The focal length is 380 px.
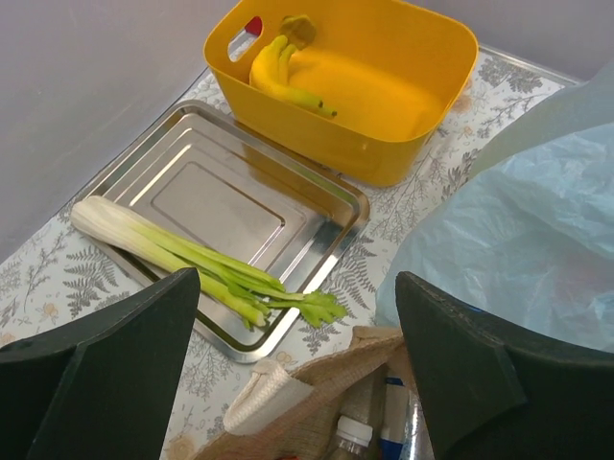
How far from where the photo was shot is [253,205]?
50.4 centimetres

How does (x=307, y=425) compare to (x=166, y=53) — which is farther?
(x=166, y=53)

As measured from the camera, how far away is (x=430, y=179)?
1.630ft

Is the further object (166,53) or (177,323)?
(166,53)

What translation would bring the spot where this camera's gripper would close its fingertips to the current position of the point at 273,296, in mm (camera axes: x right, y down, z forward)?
(-28, 54, 283)

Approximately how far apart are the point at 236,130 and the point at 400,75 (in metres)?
0.254

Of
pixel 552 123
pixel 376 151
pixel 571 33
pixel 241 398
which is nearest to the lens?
pixel 241 398

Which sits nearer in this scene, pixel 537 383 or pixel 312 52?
pixel 537 383

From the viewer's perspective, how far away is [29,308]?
0.472 meters

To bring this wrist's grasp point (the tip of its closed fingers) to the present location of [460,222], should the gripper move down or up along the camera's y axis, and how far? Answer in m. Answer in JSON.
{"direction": "up", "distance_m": 0.025}

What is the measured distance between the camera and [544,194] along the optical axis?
210mm

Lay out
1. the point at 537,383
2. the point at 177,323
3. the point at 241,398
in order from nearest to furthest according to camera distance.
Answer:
the point at 537,383 < the point at 177,323 < the point at 241,398

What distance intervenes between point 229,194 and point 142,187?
0.425ft

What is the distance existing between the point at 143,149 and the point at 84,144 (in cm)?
7.8

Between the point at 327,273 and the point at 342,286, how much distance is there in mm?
23

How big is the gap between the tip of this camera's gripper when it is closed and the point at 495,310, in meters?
0.147

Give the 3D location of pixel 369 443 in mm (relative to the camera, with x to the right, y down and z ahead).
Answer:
(65, 195, 346)

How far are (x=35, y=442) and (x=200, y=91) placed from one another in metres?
0.614

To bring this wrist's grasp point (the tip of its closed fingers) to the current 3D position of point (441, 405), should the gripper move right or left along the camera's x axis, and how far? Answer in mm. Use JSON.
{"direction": "right", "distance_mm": 40}

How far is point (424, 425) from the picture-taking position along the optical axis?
1.116 feet

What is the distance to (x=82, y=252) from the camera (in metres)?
0.498

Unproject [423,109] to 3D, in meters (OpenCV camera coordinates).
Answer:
(0.179, -0.178, 0.540)

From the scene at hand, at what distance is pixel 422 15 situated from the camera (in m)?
0.467

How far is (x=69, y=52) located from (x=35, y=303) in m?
0.317

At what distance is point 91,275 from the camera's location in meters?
0.483

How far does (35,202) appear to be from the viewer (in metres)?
0.514

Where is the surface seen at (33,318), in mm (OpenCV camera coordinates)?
(-334, 107, 466)
